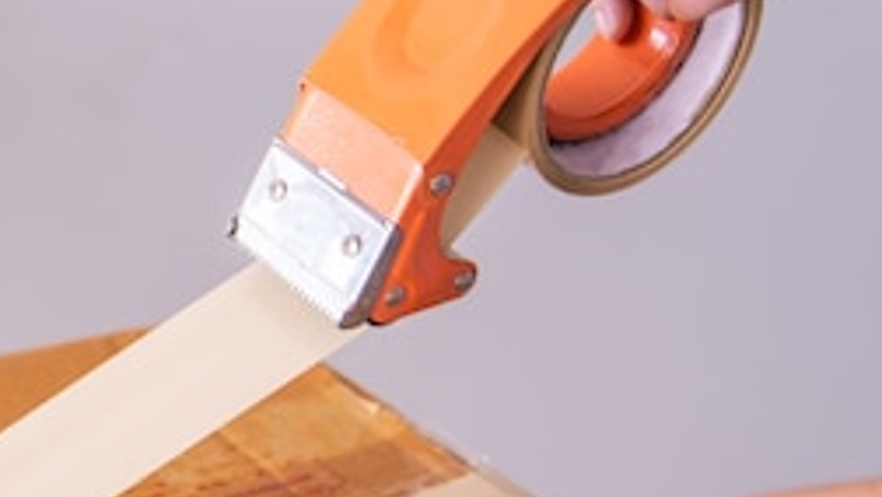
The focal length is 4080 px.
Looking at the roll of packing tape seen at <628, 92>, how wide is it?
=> Approx. 0.053 meters
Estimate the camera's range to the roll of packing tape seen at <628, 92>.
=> Approx. 1.235 meters
